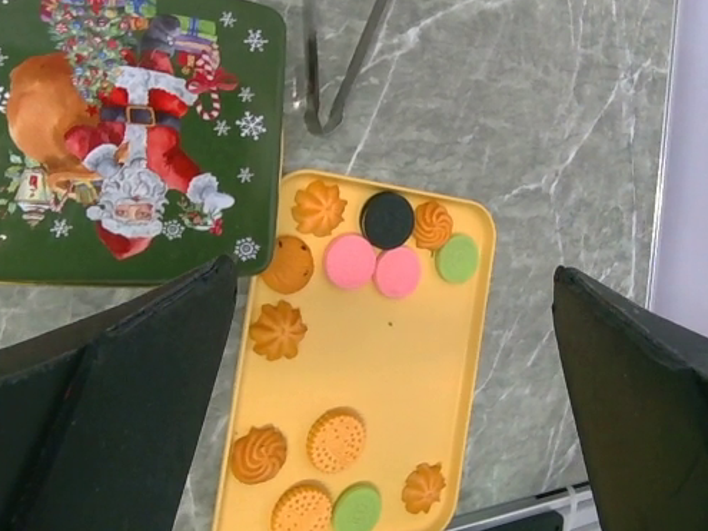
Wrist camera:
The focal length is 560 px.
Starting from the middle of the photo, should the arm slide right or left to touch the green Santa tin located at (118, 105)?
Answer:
left
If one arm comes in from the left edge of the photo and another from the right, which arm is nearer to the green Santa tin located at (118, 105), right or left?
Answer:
left
